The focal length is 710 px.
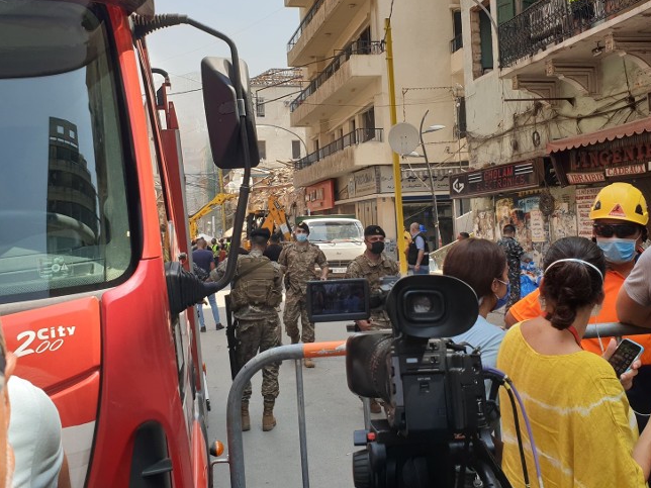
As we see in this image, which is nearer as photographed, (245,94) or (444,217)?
(245,94)

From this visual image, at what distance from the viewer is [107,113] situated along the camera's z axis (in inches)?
99.7

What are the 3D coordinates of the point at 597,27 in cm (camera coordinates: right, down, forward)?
(428, -340, 1085)

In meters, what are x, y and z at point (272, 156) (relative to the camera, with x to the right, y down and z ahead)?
(-4.58, -7.62, 61.06)

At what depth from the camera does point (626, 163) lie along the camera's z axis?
36.7ft

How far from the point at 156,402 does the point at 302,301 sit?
7028mm

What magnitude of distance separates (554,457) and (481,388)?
0.47 meters

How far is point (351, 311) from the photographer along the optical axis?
2.11 meters

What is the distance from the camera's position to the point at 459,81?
2767 cm

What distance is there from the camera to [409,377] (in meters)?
1.76

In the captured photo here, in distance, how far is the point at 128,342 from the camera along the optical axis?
2222 millimetres

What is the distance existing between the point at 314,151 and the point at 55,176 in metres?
37.4

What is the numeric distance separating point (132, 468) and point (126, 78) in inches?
52.8

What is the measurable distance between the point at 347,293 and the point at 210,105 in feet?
3.51

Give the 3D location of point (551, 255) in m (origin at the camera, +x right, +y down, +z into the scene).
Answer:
(0.86, 0.04, 2.67)

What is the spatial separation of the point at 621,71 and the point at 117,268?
11619 millimetres

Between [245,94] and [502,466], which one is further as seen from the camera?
[245,94]

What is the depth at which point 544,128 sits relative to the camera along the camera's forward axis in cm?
1450

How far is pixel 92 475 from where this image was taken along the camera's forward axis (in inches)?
83.9

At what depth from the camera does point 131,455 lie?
2.23 m

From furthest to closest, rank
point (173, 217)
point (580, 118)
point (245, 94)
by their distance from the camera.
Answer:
point (580, 118) > point (173, 217) > point (245, 94)

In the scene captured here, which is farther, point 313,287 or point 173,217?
point 173,217

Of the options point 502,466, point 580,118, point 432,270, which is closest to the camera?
point 502,466
